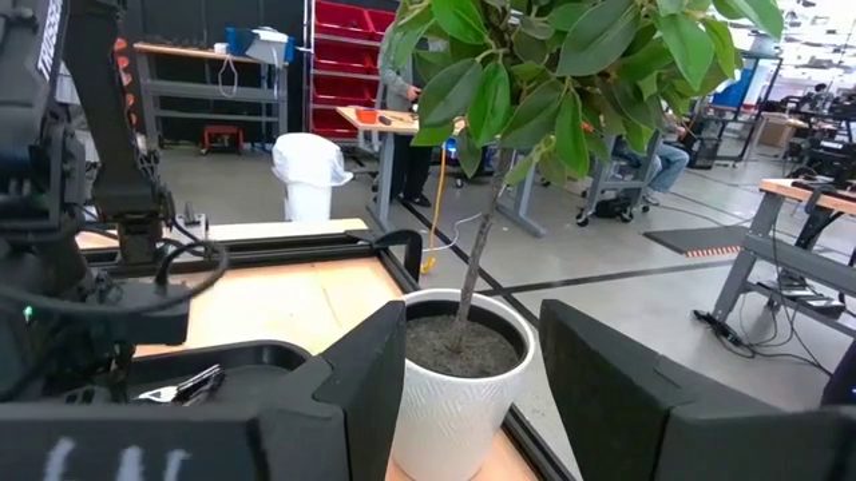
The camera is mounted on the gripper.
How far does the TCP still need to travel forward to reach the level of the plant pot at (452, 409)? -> 160 millimetres
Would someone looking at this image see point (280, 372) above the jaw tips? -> no
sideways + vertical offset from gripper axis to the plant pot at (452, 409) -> 6 millimetres to the right and 172 millimetres down
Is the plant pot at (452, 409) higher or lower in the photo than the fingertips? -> lower
